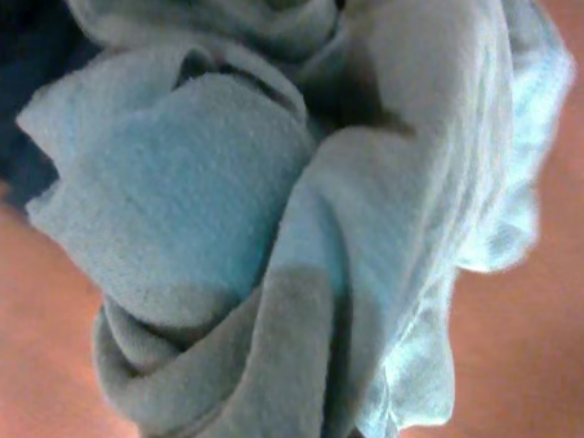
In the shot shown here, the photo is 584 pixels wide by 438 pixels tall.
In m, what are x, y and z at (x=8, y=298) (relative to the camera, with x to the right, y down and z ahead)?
(-0.189, 0.053, 0.267)

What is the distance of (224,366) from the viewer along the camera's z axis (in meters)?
0.081

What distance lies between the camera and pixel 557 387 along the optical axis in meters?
0.411

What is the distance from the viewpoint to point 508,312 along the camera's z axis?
1.242 feet

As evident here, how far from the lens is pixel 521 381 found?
39.7 cm

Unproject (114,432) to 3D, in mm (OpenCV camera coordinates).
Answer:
(-132, 159, 302)

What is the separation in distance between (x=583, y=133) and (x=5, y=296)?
1.526ft

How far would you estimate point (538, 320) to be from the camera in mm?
389

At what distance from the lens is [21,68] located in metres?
0.241

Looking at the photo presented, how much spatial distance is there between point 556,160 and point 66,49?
38.2 cm

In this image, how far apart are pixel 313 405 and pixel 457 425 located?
1.267ft

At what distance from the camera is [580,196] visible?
376mm

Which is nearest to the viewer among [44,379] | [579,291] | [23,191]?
[23,191]

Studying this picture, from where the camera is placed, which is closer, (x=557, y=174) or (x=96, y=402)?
(x=96, y=402)

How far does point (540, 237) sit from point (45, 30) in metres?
0.407

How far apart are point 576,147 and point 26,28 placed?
423 millimetres

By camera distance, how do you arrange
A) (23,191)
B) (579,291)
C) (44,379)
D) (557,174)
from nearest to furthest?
(23,191) → (44,379) → (557,174) → (579,291)

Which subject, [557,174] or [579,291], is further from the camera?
[579,291]

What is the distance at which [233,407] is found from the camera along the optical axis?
66 millimetres

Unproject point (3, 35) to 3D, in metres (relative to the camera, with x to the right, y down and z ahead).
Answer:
(-0.172, -0.109, 0.239)

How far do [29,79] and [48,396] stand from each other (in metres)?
0.214

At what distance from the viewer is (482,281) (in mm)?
365
